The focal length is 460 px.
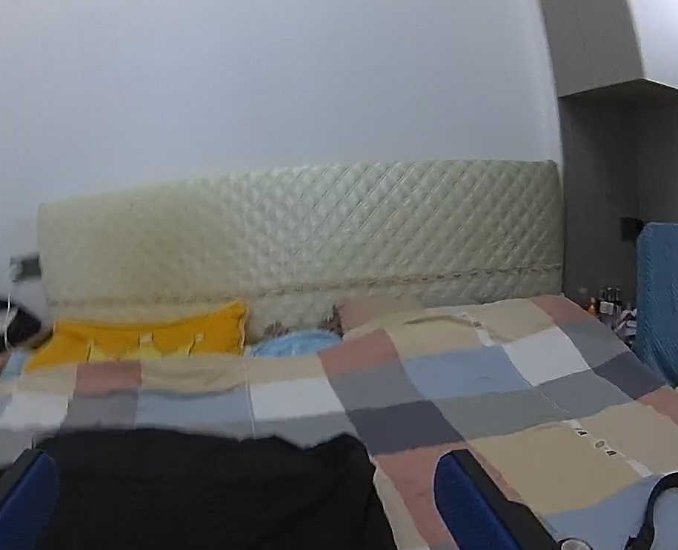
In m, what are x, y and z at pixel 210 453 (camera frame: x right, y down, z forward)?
(-0.152, 0.218, 0.510)

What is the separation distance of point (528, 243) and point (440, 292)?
345mm

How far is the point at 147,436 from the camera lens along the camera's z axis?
53.5cm

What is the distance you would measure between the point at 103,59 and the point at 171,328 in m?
0.961

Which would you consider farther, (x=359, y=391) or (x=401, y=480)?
(x=359, y=391)

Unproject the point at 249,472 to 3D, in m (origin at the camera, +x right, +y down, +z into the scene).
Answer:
(-0.097, 0.225, 0.477)

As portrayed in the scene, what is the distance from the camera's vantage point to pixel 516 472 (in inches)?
26.03

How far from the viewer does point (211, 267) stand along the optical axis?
4.400 feet

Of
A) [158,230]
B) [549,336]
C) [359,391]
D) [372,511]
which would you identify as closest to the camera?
[372,511]

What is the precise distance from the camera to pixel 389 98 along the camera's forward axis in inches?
54.97

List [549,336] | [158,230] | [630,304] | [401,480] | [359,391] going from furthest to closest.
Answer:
[630,304]
[158,230]
[549,336]
[359,391]
[401,480]

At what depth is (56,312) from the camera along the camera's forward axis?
4.285 feet

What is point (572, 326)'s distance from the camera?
3.612ft

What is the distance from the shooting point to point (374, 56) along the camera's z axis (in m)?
1.367

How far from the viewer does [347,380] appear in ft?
3.335

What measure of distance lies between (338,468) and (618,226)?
1.444 m

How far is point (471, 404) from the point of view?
0.892 m

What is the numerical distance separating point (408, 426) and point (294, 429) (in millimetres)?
220

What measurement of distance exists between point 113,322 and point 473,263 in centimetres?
114.1

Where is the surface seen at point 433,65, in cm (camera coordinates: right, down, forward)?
(34.1, -69.4, 138.8)

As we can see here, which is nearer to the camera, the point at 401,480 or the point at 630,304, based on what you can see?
the point at 401,480

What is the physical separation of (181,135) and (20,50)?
75.8 cm

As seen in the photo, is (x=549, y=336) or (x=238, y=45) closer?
(x=549, y=336)
